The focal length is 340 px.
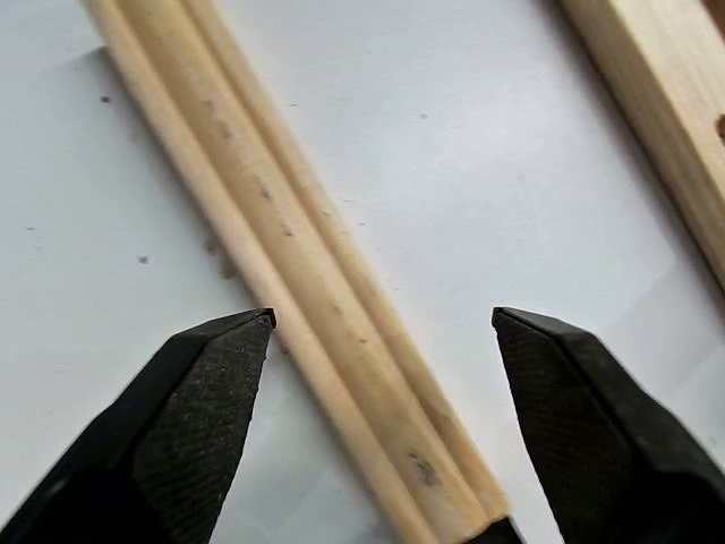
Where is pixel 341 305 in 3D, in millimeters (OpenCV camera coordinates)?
(-11, 4, 113)

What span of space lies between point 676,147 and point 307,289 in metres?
0.148

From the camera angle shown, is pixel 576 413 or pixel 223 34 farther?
pixel 223 34

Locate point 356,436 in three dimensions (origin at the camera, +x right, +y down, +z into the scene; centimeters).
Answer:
(-0.6, 4.6, 11.0)

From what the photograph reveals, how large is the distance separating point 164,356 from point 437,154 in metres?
0.114

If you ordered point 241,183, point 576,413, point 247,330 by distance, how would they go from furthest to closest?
point 241,183
point 247,330
point 576,413

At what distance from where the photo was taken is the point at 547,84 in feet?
0.452

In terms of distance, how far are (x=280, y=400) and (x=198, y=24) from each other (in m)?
0.131

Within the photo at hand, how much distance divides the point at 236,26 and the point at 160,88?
0.038 m

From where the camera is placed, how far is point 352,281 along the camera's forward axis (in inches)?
4.61

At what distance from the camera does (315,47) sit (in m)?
0.128

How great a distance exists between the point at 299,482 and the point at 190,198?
105mm

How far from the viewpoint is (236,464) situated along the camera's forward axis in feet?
0.252

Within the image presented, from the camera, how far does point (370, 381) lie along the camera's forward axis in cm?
11.1

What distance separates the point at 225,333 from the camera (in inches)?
2.92

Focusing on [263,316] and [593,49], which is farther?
[593,49]

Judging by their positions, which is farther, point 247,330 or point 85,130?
point 85,130

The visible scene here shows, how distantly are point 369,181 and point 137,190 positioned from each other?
0.081 m

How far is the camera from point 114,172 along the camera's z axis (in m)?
0.118

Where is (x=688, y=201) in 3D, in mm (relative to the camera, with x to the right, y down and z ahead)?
(125, -37, 136)

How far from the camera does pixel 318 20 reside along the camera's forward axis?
128 millimetres

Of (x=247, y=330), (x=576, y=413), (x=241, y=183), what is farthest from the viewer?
(x=241, y=183)

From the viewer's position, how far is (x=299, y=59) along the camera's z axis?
127mm
